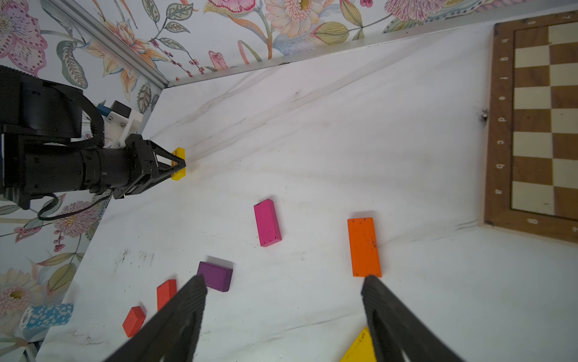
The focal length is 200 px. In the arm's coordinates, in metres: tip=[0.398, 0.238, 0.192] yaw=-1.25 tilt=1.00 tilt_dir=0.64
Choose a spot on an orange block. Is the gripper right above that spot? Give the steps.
Orange block: at (364, 247)
Where the gripper would land: (349, 285)
Error right in the picture ≈ 0.025 m
Error up in the picture ≈ 0.037 m
Picture right, in the arm's axes = (cos(yaw), sin(yaw)) = (cos(-1.25), sin(-1.25)) = (0.315, -0.949)
Picture up, in the arm's axes = (-sin(yaw), cos(yaw)) = (0.949, 0.315)
Move = error right × picture right + error up × picture up = 0.025 × (0.315, -0.949) + 0.037 × (0.949, 0.315) = (0.043, -0.012) m
Goal = tip + move = (0.398, 0.238) + (0.043, -0.012) = (0.441, 0.226) m
Length of the move = √(0.043² + (-0.012)²) = 0.045 m
Lined up (within 0.02 m)? 0.045 ≥ 0.02, so no
